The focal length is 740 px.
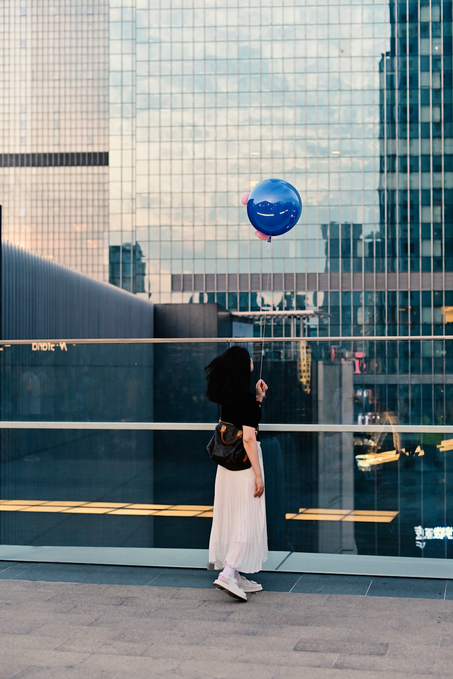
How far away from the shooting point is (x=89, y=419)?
24.1 feet

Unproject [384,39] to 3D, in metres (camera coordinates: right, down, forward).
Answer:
(14.29, -27.09, 66.44)

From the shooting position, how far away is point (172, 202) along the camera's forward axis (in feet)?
224

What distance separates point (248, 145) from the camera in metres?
67.6

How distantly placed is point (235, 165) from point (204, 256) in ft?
28.8

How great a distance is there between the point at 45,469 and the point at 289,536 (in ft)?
8.33

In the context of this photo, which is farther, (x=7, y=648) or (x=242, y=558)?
(x=242, y=558)

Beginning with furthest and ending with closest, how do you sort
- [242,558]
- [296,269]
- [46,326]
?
1. [296,269]
2. [46,326]
3. [242,558]

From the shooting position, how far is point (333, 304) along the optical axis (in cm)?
6650

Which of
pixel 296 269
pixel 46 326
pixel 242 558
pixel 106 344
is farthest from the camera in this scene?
pixel 296 269

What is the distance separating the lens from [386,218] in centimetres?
6525

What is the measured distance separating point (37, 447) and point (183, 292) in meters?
61.1

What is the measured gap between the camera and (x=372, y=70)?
217ft

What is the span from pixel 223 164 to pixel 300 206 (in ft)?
204

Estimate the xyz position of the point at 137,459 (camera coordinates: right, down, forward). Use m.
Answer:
(-0.88, 1.19, 7.26)

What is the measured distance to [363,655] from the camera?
14.8ft

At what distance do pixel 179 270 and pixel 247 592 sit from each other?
6282 cm

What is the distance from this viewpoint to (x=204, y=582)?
6.32 metres

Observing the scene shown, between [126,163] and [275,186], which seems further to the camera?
[126,163]

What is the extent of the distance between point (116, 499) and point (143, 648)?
2.68m

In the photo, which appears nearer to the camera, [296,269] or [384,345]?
[384,345]

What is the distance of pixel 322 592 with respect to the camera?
5949 mm

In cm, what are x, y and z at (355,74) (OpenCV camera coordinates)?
(1167, -2394, 6644)
